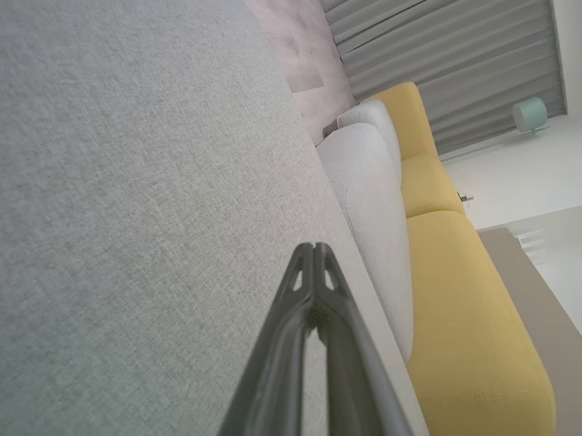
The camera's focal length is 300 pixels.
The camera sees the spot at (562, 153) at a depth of 222 cm.
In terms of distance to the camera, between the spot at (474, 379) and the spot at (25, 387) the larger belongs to the spot at (474, 379).
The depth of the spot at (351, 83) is 351 cm.
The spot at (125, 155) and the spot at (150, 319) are 8 cm apart.
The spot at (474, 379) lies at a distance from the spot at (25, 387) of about 91 cm.
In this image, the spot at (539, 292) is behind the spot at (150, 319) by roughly 106 cm.
